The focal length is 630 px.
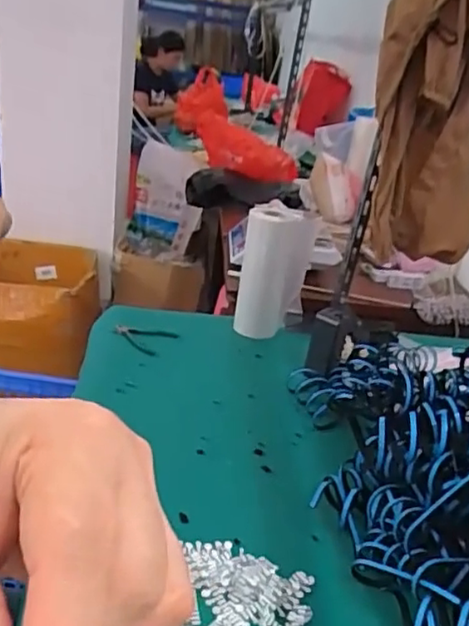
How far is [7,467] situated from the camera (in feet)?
0.51

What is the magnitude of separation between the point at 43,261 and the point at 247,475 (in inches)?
74.28

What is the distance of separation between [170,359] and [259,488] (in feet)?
1.17

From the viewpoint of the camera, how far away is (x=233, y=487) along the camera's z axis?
891 millimetres

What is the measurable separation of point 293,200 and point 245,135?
59.0 cm

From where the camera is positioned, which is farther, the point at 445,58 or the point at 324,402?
the point at 324,402

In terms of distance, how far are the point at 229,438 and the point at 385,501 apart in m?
0.29

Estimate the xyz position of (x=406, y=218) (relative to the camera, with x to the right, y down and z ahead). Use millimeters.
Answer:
(318, -174, 1172)

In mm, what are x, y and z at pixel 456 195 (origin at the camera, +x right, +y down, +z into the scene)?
(373, -195, 1062)

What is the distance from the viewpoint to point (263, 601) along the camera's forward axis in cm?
67.5

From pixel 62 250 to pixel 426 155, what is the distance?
5.590 feet

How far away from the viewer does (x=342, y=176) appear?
7.270ft

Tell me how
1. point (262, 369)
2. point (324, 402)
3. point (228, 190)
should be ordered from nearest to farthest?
point (324, 402) → point (262, 369) → point (228, 190)

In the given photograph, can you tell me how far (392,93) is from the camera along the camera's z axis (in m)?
1.04

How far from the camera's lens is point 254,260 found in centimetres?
133.5

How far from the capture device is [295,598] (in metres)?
0.69

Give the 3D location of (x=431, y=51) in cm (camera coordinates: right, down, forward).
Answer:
(29.1, -38.3, 94.9)

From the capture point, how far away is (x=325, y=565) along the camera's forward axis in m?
0.75

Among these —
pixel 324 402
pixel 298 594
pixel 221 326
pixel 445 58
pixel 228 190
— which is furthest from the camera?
pixel 228 190

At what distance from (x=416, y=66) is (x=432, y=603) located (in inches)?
30.42

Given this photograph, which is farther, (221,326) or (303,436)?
(221,326)

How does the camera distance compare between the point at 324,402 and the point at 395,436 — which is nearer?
the point at 395,436

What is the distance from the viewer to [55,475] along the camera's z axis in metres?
0.15
